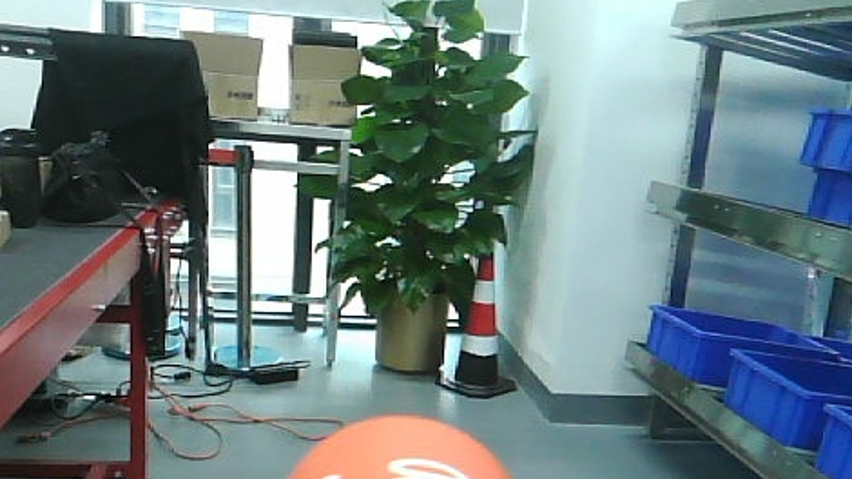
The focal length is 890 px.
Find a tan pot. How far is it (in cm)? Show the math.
Position in the image: (412, 336)
Edges: (378, 328), (445, 336)
Size in the image = √((445 - 378)² + (336 - 328)²) = 67 px
Real size ≈ 25.2 cm
Distance = focal length × real size / size in the image = 890 × 25.2 / 67 = 334.7 cm
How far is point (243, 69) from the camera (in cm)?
313.6
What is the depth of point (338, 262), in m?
3.272
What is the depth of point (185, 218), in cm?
261.7
